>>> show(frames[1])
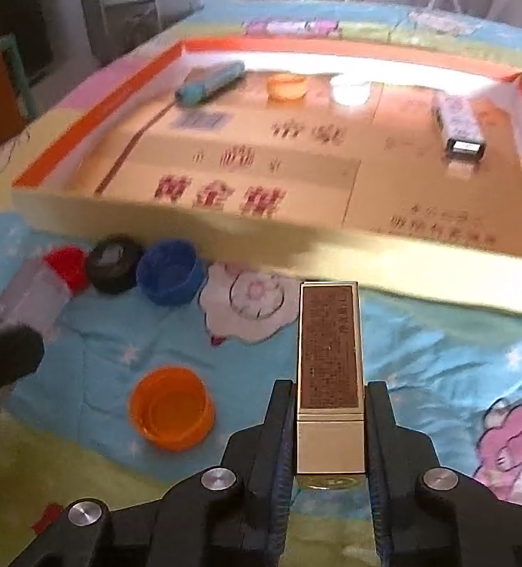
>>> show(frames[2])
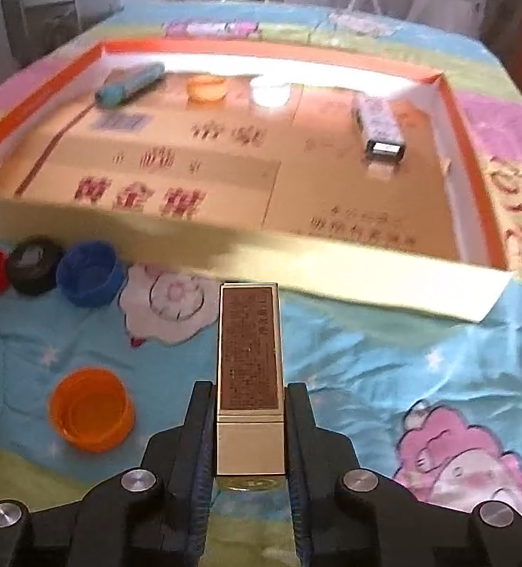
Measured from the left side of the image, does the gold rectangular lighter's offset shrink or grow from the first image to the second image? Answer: shrink
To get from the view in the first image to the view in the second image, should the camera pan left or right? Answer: right
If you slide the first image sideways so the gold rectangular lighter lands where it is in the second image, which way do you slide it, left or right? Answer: left
